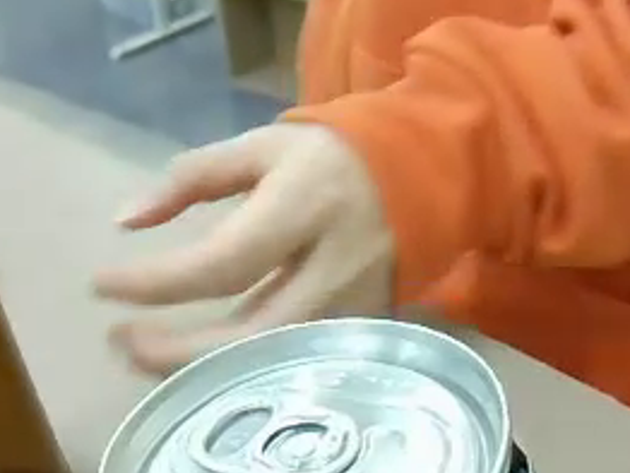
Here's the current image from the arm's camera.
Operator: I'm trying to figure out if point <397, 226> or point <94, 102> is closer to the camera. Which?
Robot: point <397, 226>
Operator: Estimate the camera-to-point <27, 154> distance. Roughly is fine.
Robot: 509 mm
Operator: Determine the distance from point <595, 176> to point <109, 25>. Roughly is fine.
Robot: 3380 mm
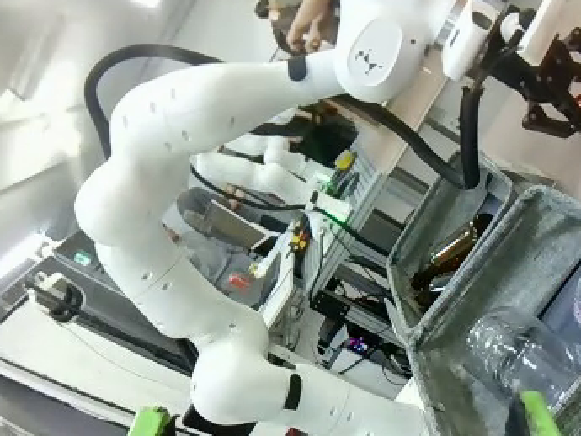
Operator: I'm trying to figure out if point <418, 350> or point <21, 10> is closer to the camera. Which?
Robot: point <418, 350>
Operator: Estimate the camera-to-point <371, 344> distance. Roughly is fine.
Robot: 2590 mm
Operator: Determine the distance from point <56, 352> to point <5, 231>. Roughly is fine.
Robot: 942 mm
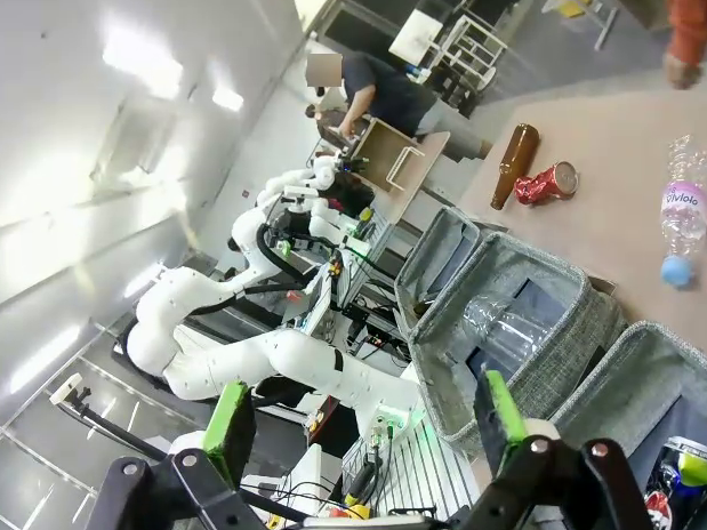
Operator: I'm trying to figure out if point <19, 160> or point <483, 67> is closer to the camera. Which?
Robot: point <19, 160>
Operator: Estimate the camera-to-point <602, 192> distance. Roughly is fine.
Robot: 517 mm
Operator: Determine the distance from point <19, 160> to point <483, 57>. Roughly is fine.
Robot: 4835 mm
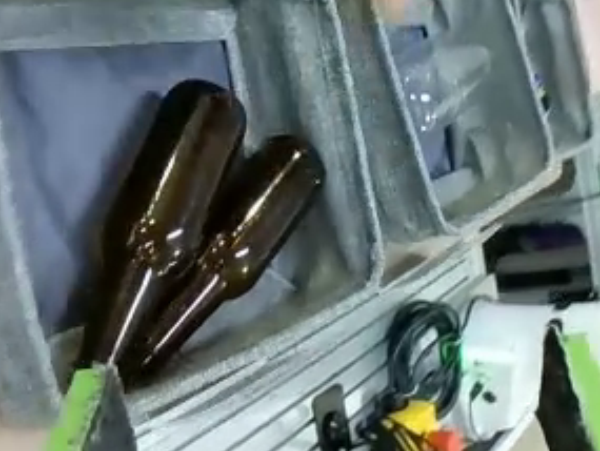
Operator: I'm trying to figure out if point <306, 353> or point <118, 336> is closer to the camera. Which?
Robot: point <118, 336>
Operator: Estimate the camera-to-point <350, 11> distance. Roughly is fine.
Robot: 550 mm
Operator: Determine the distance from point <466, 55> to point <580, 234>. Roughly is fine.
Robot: 1485 mm
